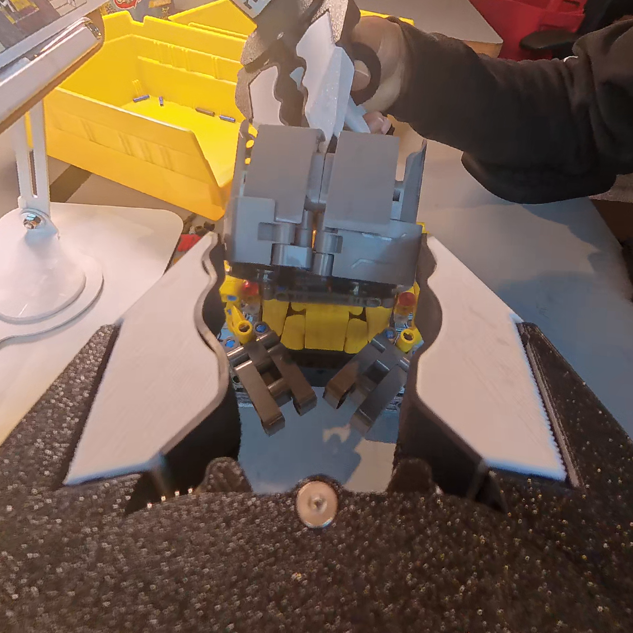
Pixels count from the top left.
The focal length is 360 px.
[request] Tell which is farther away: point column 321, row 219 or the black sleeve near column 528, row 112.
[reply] black sleeve near column 528, row 112
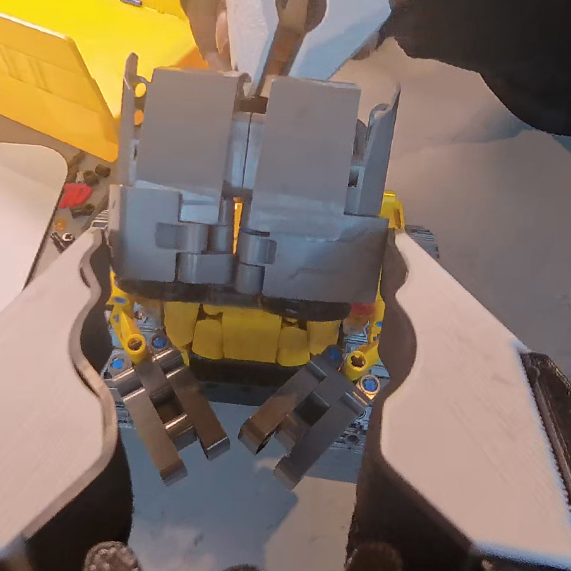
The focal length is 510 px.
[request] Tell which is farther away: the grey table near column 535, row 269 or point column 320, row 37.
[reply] grey table near column 535, row 269
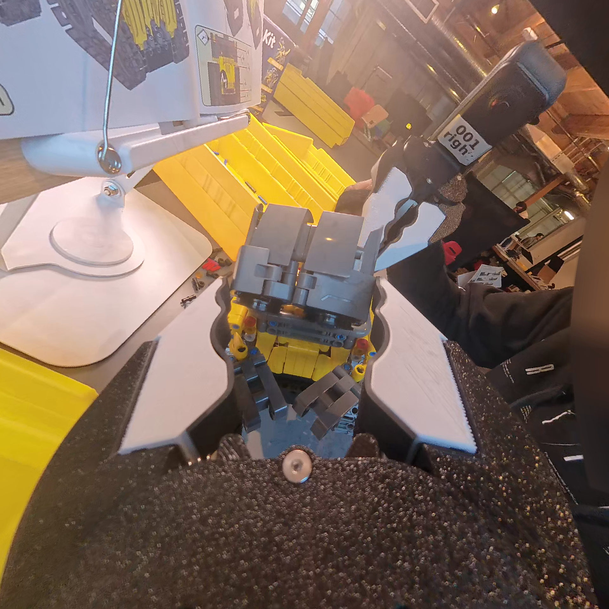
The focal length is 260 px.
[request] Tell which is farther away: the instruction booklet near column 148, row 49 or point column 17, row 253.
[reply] point column 17, row 253
